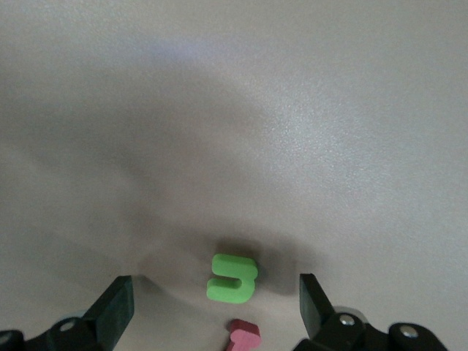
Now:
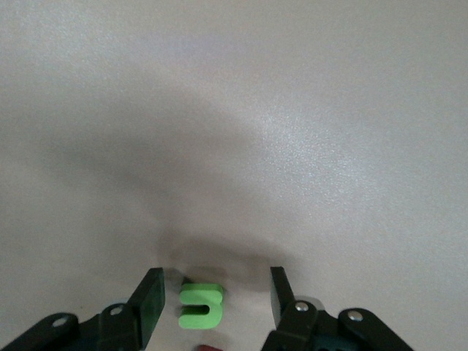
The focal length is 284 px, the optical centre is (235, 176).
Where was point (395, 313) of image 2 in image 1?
[436, 294]
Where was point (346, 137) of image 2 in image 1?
[408, 106]
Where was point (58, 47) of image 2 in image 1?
out of view
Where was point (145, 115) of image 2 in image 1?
[192, 69]
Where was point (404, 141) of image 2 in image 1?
out of view
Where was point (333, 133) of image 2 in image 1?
[395, 101]
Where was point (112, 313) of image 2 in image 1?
on the gripper
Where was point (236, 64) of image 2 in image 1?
[298, 16]
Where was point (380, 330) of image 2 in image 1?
on the gripper
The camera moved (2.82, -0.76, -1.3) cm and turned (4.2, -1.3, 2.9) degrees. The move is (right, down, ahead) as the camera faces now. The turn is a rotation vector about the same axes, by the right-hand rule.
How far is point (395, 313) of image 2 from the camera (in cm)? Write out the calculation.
Same point in image 1: (436, 294)
Lens distortion: small
With the camera's turn undone = (436, 294) rotated by (-4.2, 1.3, -2.9) degrees = (459, 310)
Parallax in x = 459 − 395 = 64 px
Pixels from centre = 459 − 235 = 224 px
Depth = (focal length × move right − pixels from centre × move ahead) / parallax = (284 × 2.82 − 224 × (-1.3)) / 64 = (800.88 − (-291.2)) / 64 = 1092.08 / 64 = 17.1 cm
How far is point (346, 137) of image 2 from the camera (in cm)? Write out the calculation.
Same point in image 1: (408, 106)
Lens distortion: small
With the camera's turn undone = (408, 106) rotated by (-4.2, 1.3, -2.9) degrees = (411, 118)
Parallax in x = 411 − 346 = 65 px
Pixels from centre = 411 − 235 = 176 px
Depth = (focal length × move right − pixels from centre × move ahead) / parallax = (284 × 2.82 − 176 × (-1.3)) / 65 = (800.88 − (-228.8)) / 65 = 1029.68 / 65 = 15.8 cm
